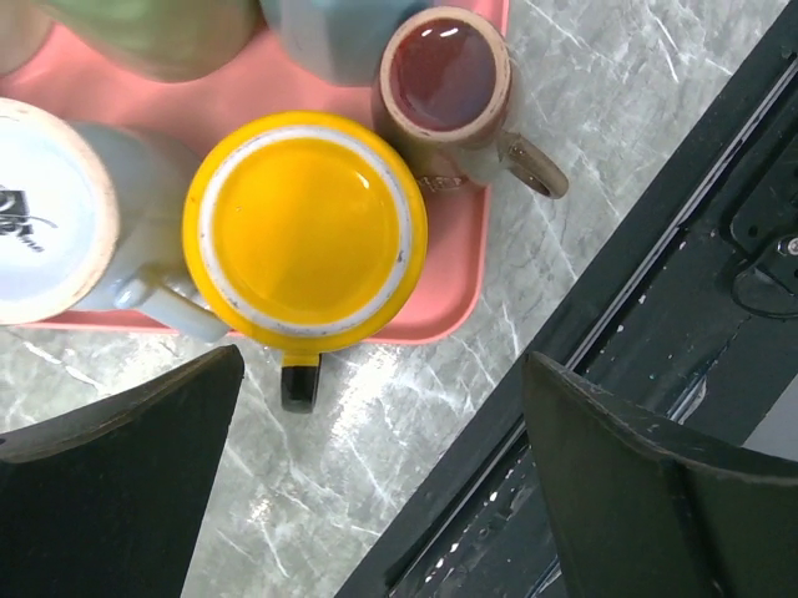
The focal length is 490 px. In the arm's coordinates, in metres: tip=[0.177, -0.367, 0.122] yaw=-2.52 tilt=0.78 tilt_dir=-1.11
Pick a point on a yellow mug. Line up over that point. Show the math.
Yellow mug: at (306, 214)
Going straight down, the gripper lands at: (371, 345)
Error right in the picture ≈ -0.022 m
Error up in the picture ≈ 0.045 m
Picture right, in the arm's axes = (cos(yaw), sin(yaw)) = (cos(-2.52), sin(-2.52)) = (-0.813, -0.582)
Picture up, in the arm's axes = (-sin(yaw), cos(yaw)) = (0.582, -0.813)
Move = error right × picture right + error up × picture up = -0.022 × (-0.813, -0.582) + 0.045 × (0.582, -0.813) = (0.044, -0.024) m
New position = tip + move = (0.177, -0.367) + (0.044, -0.024) = (0.221, -0.391) m
Distance to move = √(0.044² + (-0.024)²) = 0.050 m
Already lined up (within 0.02 m)? 0.050 ≥ 0.02, so no
